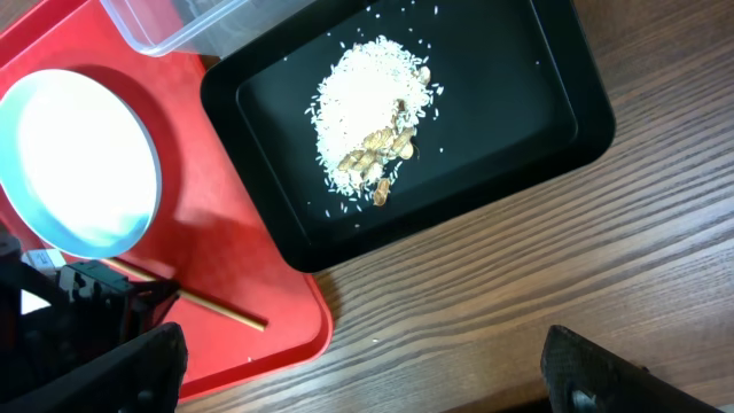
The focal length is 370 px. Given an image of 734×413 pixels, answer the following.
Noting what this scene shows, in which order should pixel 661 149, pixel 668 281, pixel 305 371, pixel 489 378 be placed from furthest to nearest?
pixel 305 371, pixel 489 378, pixel 668 281, pixel 661 149

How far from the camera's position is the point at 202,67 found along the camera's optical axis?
32.4 cm

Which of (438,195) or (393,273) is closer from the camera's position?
(438,195)

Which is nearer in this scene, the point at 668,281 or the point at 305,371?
the point at 668,281

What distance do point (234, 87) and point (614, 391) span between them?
32.8cm

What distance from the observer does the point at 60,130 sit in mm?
369

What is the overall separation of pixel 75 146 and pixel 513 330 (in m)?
0.461

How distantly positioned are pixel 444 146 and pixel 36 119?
402mm

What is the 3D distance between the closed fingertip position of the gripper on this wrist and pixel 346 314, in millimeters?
279

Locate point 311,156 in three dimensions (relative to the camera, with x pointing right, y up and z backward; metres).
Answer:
(-0.046, 0.044, -0.329)

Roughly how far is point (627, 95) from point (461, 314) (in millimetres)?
221

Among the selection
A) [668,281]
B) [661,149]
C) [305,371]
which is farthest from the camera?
[305,371]

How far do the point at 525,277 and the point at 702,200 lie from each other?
0.141 metres

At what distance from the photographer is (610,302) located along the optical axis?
12.33 inches

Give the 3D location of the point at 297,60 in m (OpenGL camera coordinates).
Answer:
(-0.055, 0.122, -0.311)

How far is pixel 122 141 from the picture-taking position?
35.8cm

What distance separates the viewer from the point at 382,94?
0.984 feet

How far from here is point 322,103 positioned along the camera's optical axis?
31.5 cm

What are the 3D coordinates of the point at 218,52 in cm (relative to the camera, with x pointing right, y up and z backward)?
(-11.5, 12.2, -29.3)

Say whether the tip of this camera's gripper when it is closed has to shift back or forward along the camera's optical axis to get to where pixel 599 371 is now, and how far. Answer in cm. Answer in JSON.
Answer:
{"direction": "back", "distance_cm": 2.2}

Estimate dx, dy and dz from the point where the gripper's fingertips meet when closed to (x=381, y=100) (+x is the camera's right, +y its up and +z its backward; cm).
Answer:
(1.5, 12.0, -20.6)

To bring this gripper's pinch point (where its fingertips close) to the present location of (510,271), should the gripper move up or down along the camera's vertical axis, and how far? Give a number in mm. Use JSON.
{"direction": "down", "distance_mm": 22}

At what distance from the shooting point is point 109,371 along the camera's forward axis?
68 mm

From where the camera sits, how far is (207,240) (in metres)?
0.371

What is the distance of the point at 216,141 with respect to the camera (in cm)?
34.3

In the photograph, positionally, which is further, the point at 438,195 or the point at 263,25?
the point at 438,195

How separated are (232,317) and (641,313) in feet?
1.245
